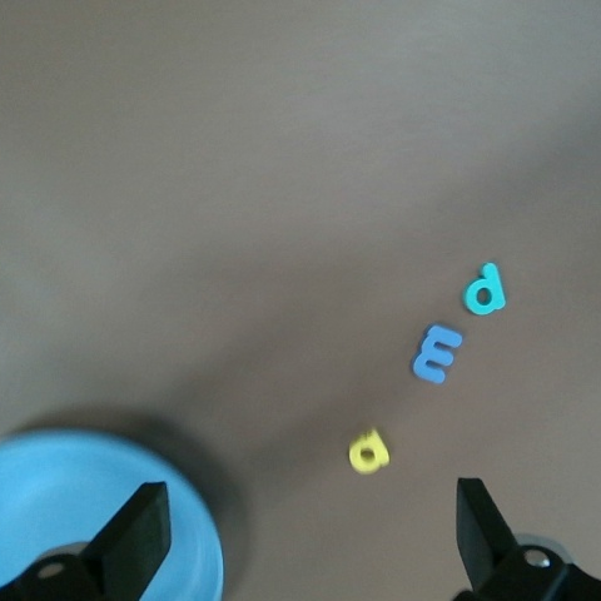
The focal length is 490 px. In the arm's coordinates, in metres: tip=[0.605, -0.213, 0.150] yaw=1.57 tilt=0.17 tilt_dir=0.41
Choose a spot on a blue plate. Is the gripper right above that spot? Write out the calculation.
Blue plate: at (36, 493)
Going straight down, the gripper lands at: (312, 341)
Error right in the picture ≈ -0.189 m
Error up in the picture ≈ -0.096 m
Picture right, in the arm's axes = (cos(yaw), sin(yaw)) = (cos(1.57), sin(1.57)) = (0.001, 1.000)
Picture up, in the arm's axes = (-sin(yaw), cos(yaw)) = (-1.000, 0.001)
Move = error right * picture right + error up * picture up = -0.189 * (0.001, 1.000) + (-0.096) * (-1.000, 0.001) = (0.096, -0.189) m
Target = tip + move = (0.605, -0.213) + (0.096, -0.189) = (0.701, -0.402) m
Length of the move = sqrt(0.096^2 + (-0.189)^2) = 0.212 m
Lined up (within 0.02 m)? 0.212 >= 0.02, so no
